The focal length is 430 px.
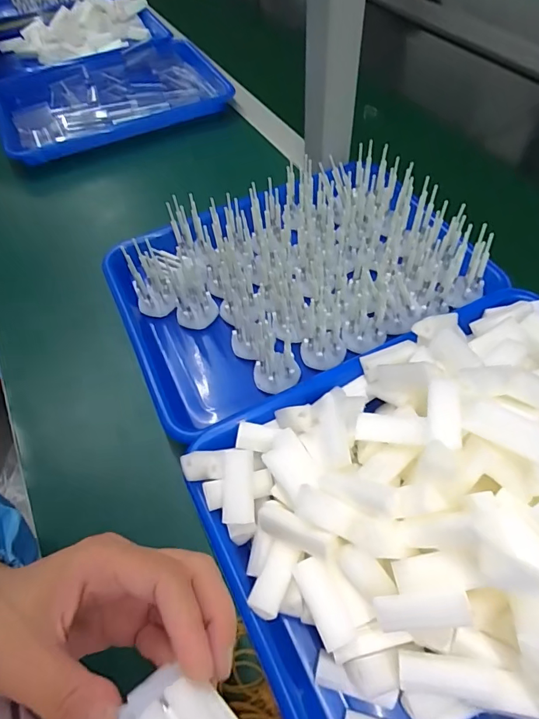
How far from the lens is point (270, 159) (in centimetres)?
64.2

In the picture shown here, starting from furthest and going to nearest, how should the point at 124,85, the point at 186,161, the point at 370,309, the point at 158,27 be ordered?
the point at 158,27 > the point at 124,85 > the point at 186,161 > the point at 370,309

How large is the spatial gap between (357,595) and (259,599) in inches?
2.21

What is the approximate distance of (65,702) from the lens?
16.7cm

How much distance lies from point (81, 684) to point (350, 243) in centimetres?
39.3

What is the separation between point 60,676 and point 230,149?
2.059ft

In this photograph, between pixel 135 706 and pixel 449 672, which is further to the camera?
pixel 449 672

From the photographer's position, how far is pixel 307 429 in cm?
28.8

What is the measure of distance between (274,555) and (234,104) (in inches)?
25.21

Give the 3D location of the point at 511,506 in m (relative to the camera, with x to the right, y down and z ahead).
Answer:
(0.136, 0.083, 0.244)

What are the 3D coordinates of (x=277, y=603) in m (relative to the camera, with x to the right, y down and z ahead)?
(0.004, 0.135, 0.241)

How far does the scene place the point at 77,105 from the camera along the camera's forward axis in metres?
0.662

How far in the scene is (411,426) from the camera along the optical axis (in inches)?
10.46

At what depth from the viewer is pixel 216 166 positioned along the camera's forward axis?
0.636 metres

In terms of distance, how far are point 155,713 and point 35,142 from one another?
28.67 inches

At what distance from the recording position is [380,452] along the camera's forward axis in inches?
10.73

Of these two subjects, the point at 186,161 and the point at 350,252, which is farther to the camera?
the point at 186,161

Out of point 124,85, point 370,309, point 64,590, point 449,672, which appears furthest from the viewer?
point 124,85

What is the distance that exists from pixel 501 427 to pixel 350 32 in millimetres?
403

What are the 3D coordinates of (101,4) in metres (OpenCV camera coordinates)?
(-0.341, -0.722, 0.882)

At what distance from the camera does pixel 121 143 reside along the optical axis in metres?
0.636

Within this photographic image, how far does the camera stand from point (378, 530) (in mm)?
233

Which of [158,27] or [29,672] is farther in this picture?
[158,27]
